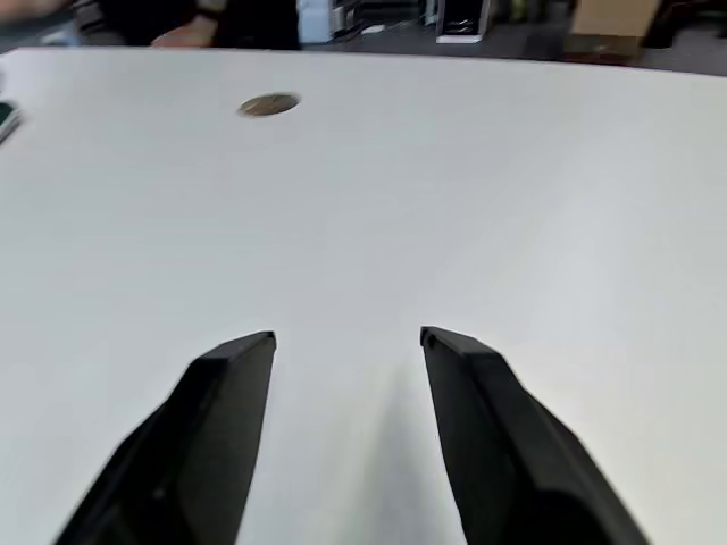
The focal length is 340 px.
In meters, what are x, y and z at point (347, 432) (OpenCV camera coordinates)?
(-0.005, 0.047, 0.119)

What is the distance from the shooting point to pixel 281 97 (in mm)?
323

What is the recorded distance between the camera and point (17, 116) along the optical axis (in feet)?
1.106

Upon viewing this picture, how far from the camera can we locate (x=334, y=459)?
0.373ft

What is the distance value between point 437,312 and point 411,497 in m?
0.076

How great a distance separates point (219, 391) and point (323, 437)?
0.059 m

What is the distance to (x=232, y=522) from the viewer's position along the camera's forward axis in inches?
2.73

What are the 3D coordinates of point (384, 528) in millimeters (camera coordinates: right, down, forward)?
(7, 69, 103)

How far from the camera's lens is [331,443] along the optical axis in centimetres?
11.7

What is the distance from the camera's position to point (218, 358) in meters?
0.076

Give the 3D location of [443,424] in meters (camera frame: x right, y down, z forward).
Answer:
(0.021, 0.032, 0.086)

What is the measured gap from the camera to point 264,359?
0.309ft

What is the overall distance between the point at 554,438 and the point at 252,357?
0.066 metres

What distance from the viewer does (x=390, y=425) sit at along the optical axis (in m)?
0.120

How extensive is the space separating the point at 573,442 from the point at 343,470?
0.242ft

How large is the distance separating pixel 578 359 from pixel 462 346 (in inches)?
3.55

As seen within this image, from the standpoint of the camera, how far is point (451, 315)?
0.155 metres
